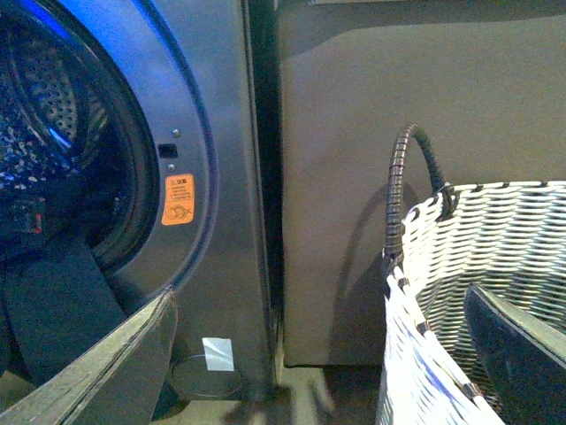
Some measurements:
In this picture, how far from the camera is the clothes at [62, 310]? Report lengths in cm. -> Roughly 47.2 centimetres.
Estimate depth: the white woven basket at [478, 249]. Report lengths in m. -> The depth is 0.415 metres.
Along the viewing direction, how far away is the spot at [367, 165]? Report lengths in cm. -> I'd say 37.8 centimetres.
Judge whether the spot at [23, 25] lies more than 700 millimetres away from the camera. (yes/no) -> No.
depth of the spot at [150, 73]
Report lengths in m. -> The depth is 0.322 metres.
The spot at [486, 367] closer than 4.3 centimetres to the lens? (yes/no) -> No.
